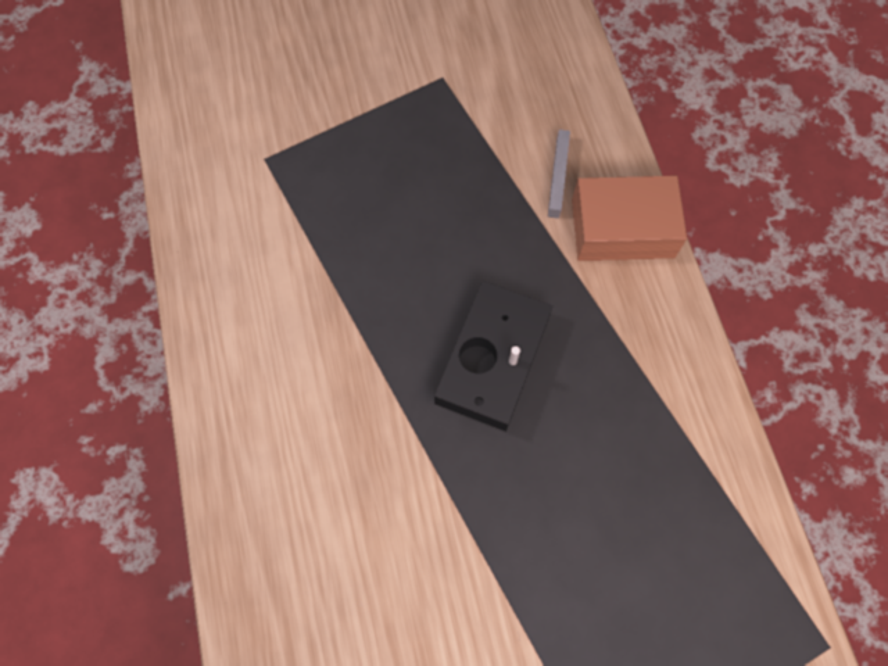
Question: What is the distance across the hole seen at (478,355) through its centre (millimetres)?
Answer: 37

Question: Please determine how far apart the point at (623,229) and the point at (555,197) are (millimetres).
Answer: 85

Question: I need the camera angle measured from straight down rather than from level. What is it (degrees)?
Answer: 21

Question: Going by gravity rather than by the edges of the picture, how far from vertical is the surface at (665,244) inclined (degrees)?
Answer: 2

